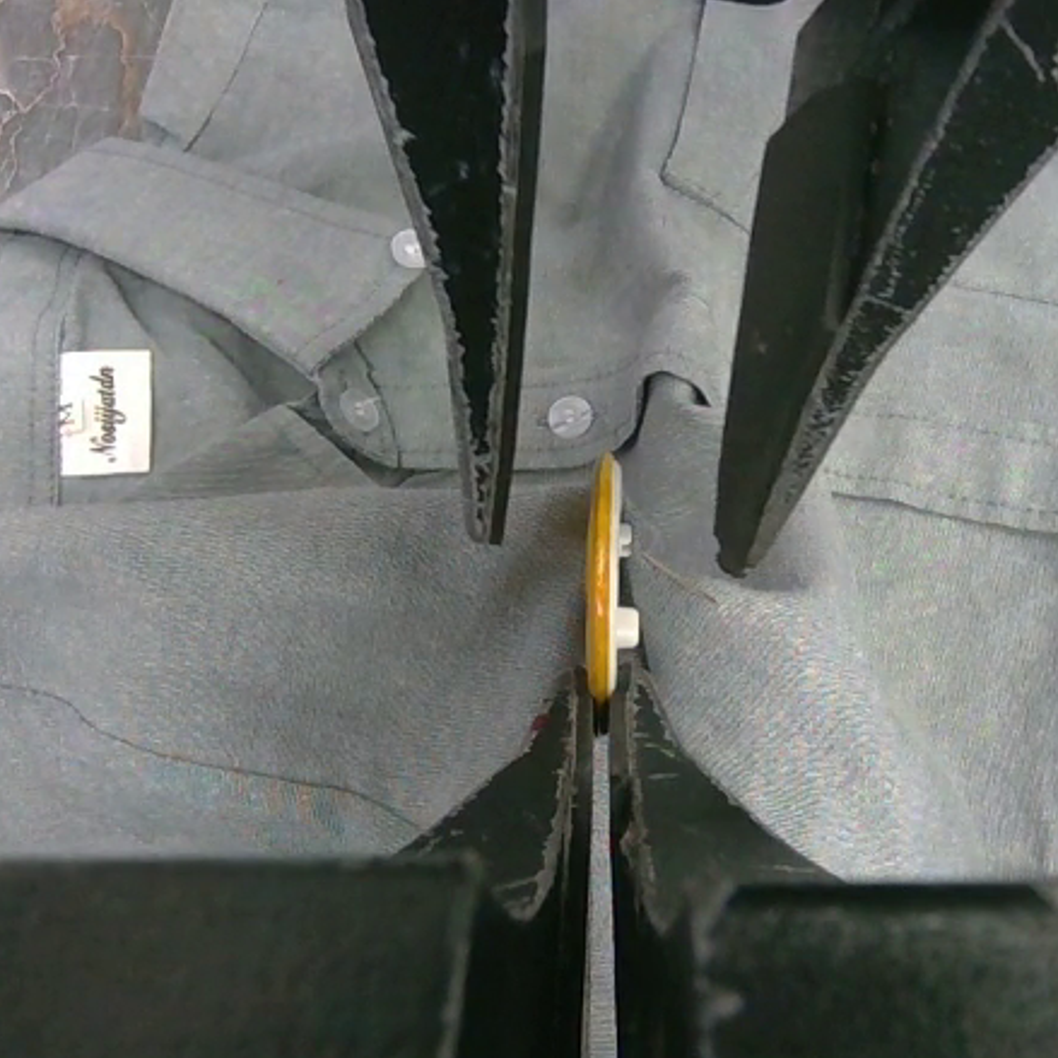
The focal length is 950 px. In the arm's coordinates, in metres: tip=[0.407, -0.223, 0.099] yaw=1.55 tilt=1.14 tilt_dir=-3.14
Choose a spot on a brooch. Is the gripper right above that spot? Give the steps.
Brooch: pixel (603, 582)
Where the gripper would land: (608, 695)
Gap right in the picture ≈ 0.001 m
Gap up in the picture ≈ 0.013 m
Picture right, in the arm's axes = (cos(yaw), sin(yaw)) = (cos(1.55), sin(1.55)) = (0.021, 1.000)
Picture up, in the arm's axes = (-sin(yaw), cos(yaw)) = (-1.000, 0.021)
Move = gap right · picture right + gap up · picture up = 0.001 · (0.021, 1.000) + 0.013 · (-1.000, 0.021) = (-0.013, 0.001) m
Target = tip + move = (0.407, -0.223) + (-0.013, 0.001) = (0.394, -0.222) m
Length of the move = √((-0.013)² + 0.001²) = 0.013 m
Lined up (within 0.02 m)? 0.013 < 0.02, so yes
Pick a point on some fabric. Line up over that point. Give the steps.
Fabric: pixel (196, 622)
Where the gripper would land: (608, 695)
Gap right in the picture ≈ -0.074 m
Gap up in the picture ≈ 0.015 m
Picture right, in the arm's axes = (cos(yaw), sin(yaw)) = (cos(1.55), sin(1.55)) = (0.021, 1.000)
Picture up, in the arm's axes = (-sin(yaw), cos(yaw)) = (-1.000, 0.021)
Move = gap right · picture right + gap up · picture up = -0.074 · (0.021, 1.000) + 0.015 · (-1.000, 0.021) = (-0.017, -0.074) m
Target = tip + move = (0.407, -0.223) + (-0.017, -0.074) = (0.390, -0.297) m
Length of the move = √((-0.017)² + (-0.074)²) = 0.076 m
Lined up before moving (within 0.02 m)? 0.076 ≥ 0.02, so no
